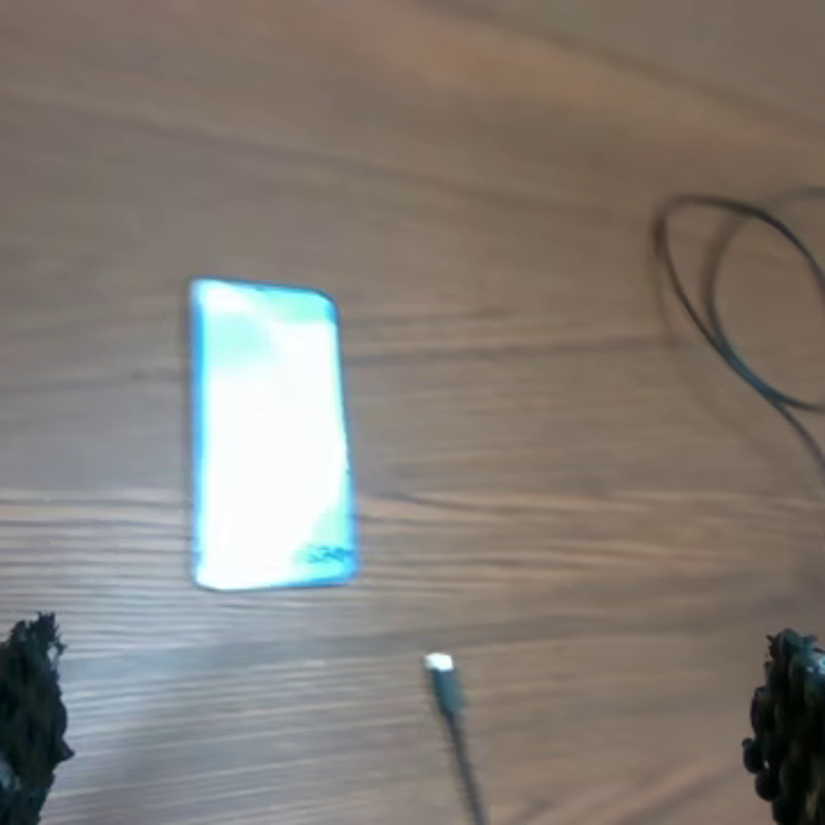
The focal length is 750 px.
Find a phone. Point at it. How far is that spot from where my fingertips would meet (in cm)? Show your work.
Where the fingertips would meet: at (412, 677), depth ≈ 9.5 cm
Phone: at (271, 454), depth ≈ 37.3 cm
Ahead = object depth − fingertip depth = 37.3 − 9.5 = 27.8 cm
Right of the fingertips ≈ -7.3 cm
Down from the fingertips ≈ -1.3 cm
Straight-line distance = √(ahead² + right² + down²) = √(27.8² + (-7.3)² + (-1.3)²) = 28.8 cm
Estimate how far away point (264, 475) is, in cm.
36.8
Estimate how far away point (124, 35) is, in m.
0.419
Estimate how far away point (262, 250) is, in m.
0.415
